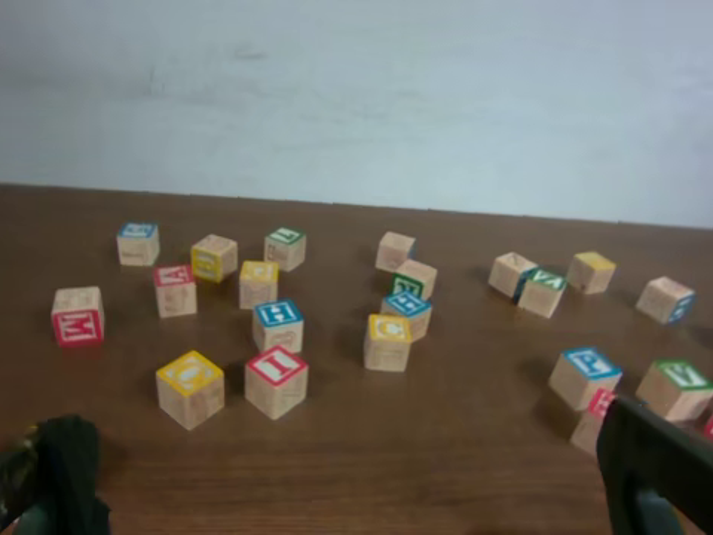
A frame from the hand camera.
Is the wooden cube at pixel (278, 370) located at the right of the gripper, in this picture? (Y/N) N
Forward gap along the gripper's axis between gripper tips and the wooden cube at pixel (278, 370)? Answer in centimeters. 18.0
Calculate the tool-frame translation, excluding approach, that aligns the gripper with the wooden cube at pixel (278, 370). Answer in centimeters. 3.5 to the left, then 12.4 down
